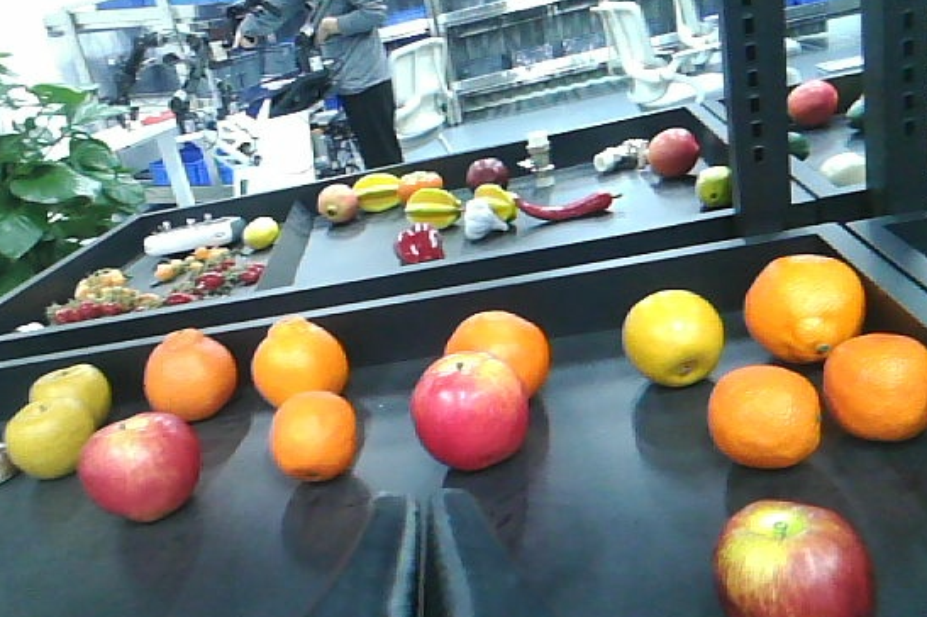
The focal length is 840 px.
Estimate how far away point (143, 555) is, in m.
0.676
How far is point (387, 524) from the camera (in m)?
0.105
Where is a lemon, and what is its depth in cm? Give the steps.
Position in the image: (675, 333)
Endpoints: (622, 338), (722, 338)
Span in the image = 722 - 622 = 100 px
True span ≈ 8.2 cm
Distance from the camera = focal length × true span / span in the image = 840 × 8.2 / 100 = 68.9 cm
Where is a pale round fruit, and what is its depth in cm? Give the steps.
Position in the image: (44, 434)
Endpoints: (27, 474), (65, 396)
Span in the image = √((65 - 27)² + (474 - 396)²) = 87 px
True span ≈ 8.3 cm
Distance from the camera = focal length × true span / span in the image = 840 × 8.3 / 87 = 80.1 cm
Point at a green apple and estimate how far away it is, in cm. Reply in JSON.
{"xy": [716, 180], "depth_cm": 118.6}
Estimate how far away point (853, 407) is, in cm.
58.4
